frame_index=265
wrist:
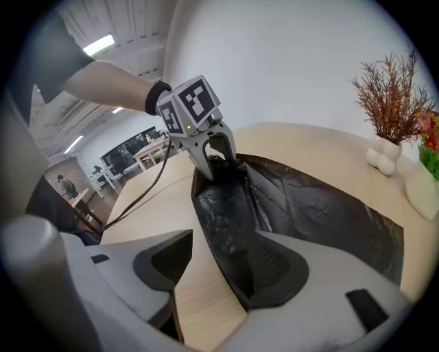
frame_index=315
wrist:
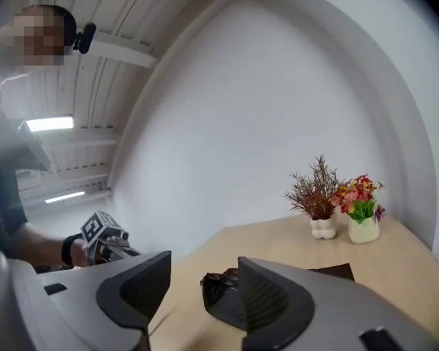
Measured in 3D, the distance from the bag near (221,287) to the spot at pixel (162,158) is 4.7 ft.
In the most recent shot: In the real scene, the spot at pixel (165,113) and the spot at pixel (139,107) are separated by 2.1 ft, point to point.
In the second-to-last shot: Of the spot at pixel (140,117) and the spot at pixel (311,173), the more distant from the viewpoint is the spot at pixel (140,117).
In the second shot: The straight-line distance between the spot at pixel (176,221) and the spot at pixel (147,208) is 2.3 ft.
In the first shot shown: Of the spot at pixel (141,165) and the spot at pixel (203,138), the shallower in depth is the spot at pixel (203,138).
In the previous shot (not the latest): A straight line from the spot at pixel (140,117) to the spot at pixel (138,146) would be 3.9 ft long.
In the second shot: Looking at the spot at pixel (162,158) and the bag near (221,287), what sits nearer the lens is the bag near (221,287).
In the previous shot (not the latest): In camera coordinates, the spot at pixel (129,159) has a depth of 10.6 ft.
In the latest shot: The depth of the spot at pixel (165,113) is 4.4 ft.
